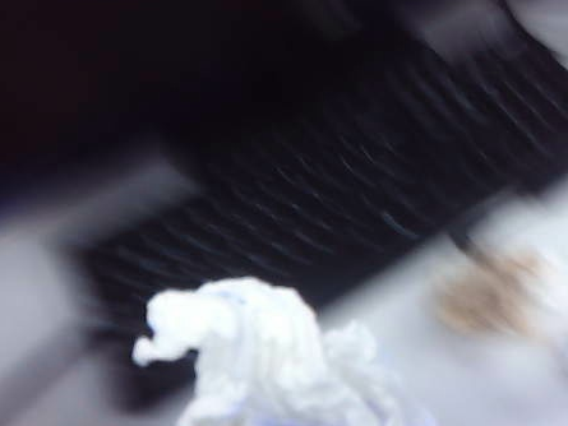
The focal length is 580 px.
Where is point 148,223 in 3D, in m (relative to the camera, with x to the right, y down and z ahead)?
(-0.102, 0.008, 0.452)

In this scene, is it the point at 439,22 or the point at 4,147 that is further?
the point at 439,22

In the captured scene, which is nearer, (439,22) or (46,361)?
(46,361)

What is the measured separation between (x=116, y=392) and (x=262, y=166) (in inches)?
7.65

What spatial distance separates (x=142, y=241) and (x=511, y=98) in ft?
1.015

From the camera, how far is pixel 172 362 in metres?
0.405

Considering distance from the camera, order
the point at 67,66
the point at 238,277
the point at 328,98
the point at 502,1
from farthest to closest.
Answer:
the point at 502,1, the point at 328,98, the point at 238,277, the point at 67,66

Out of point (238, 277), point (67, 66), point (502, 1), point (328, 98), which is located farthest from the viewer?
point (502, 1)

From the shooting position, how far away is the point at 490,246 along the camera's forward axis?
417 millimetres

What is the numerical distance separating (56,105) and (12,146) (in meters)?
0.037

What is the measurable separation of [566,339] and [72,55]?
348 millimetres

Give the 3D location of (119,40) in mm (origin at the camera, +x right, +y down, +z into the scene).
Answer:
(-92, -97, 337)

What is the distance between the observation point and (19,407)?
42.7 centimetres

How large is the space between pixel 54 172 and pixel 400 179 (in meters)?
0.315

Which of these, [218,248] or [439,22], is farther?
[439,22]

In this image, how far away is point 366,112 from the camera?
466 mm

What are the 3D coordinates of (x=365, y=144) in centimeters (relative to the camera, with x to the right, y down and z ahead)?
(6.4, -5.4, 45.2)

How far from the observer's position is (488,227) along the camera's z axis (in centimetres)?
42.5

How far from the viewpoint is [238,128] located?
485 mm

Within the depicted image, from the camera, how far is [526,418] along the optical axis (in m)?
0.349

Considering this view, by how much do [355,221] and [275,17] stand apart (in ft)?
0.500

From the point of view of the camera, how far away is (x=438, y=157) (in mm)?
438

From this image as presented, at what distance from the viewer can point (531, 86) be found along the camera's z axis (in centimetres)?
45.6
